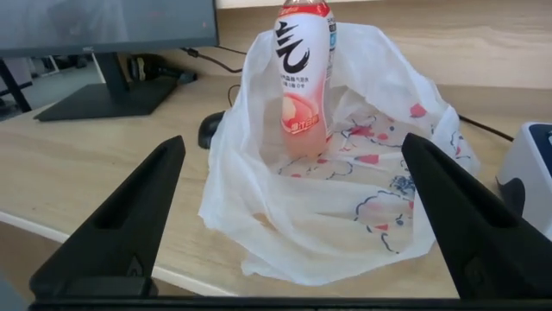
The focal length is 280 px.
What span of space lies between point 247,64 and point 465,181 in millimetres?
325

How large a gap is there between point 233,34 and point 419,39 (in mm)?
376

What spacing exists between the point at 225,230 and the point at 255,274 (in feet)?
0.147

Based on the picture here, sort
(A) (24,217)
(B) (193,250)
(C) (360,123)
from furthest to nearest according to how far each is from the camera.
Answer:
(C) (360,123) > (A) (24,217) > (B) (193,250)

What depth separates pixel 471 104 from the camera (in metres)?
0.490

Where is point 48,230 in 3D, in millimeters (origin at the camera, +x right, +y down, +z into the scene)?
(-247, 84, 313)

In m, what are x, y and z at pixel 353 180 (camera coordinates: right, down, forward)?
(0.093, 0.031, 0.336)

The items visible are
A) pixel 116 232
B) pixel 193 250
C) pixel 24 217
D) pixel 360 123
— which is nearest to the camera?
pixel 116 232

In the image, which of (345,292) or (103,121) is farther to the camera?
(103,121)

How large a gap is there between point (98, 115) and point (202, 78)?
0.840 ft

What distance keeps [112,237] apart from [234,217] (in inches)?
7.29

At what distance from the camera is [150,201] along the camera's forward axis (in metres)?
0.085

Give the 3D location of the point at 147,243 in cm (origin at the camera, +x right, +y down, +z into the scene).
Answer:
(-3.7, 2.6, 8.3)

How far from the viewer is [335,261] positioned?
217mm

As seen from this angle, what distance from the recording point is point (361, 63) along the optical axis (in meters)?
0.409

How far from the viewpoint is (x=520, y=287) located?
6.3 centimetres

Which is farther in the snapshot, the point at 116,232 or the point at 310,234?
the point at 310,234

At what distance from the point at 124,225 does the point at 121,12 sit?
59.9 cm

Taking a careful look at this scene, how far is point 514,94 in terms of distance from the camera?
504mm

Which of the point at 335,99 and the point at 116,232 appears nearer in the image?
the point at 116,232

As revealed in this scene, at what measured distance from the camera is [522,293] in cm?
6.3

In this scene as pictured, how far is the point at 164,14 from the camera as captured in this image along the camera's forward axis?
1.754 feet

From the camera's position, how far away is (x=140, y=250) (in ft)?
0.259
